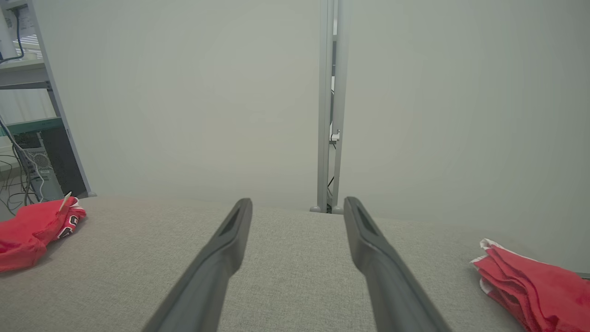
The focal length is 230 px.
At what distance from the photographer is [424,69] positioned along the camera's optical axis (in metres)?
0.597

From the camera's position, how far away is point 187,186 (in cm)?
85.5

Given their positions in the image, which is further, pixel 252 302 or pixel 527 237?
pixel 527 237

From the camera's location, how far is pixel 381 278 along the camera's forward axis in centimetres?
6.8

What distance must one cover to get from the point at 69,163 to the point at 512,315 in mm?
2213

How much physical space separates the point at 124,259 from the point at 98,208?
27.7 centimetres

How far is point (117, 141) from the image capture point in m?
0.838

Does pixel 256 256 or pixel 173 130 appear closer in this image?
pixel 256 256

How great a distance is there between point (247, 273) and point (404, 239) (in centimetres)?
27.0

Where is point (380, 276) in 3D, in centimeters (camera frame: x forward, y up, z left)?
(6.9, -2.8, -2.6)

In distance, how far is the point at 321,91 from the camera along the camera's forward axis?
0.663m

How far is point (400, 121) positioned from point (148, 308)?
0.697 metres

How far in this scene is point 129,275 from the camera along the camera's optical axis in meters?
0.304

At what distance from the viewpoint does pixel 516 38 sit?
20.95 inches

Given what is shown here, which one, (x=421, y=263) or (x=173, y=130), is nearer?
(x=421, y=263)

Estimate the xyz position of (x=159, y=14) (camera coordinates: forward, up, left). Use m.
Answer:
(0.656, 0.502, 0.402)

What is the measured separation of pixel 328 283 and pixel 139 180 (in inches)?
35.27

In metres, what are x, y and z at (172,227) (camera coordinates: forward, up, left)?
(0.421, -0.081, 0.229)

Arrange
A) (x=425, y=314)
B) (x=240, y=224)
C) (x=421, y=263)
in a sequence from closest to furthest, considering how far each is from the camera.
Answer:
(x=425, y=314) → (x=240, y=224) → (x=421, y=263)

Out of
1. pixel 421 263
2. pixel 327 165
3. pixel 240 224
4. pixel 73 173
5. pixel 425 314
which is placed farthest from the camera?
pixel 73 173

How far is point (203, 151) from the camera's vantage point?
79.2 cm

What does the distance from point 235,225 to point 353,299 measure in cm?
23.3

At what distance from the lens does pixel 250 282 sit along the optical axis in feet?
0.957
